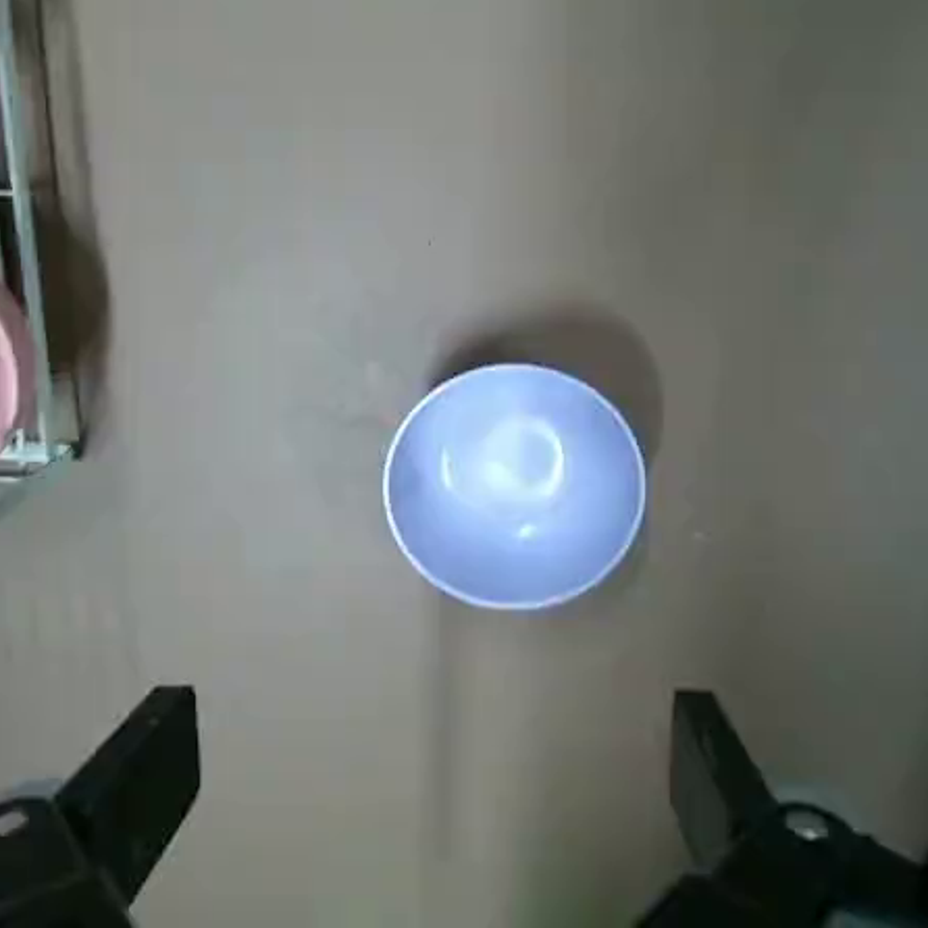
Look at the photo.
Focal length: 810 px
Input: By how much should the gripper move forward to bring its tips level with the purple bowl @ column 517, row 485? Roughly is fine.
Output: About 31 cm.
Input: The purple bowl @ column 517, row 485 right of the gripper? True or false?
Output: true
